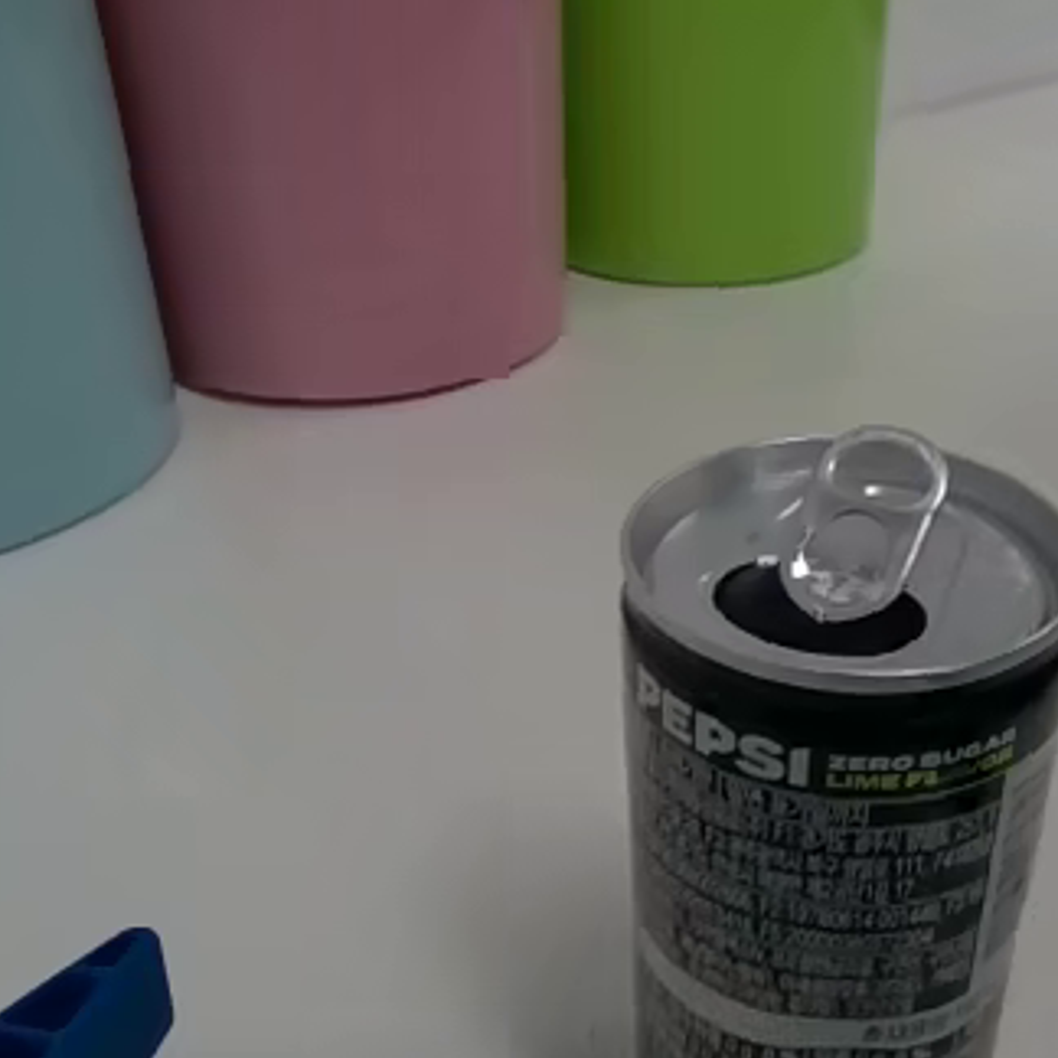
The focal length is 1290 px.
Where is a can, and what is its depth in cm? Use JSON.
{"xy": [844, 853], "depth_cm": 13.8}
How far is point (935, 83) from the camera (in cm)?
74.7
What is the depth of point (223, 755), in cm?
27.7
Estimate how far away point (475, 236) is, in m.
0.414
